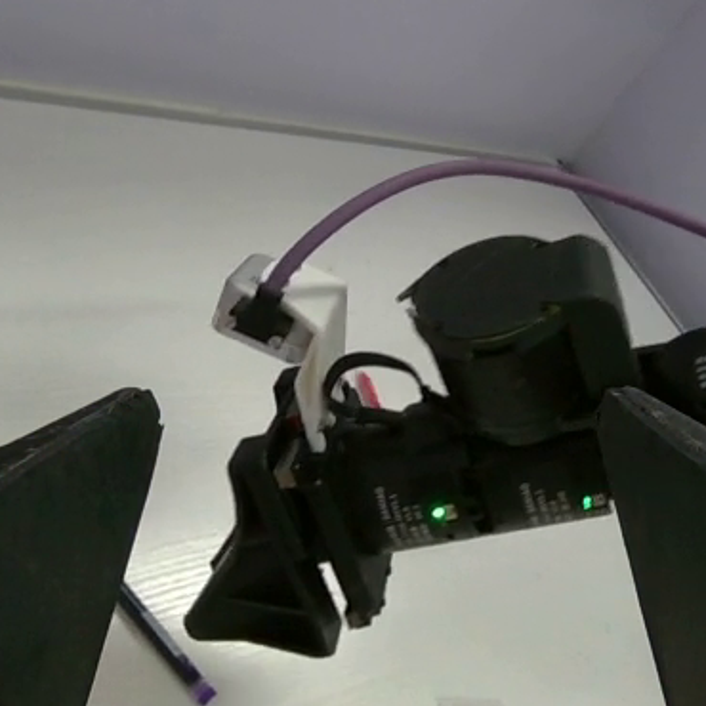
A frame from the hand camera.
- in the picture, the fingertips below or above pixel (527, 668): Above.
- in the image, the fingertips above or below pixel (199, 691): Above.
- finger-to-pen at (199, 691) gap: 31 cm.
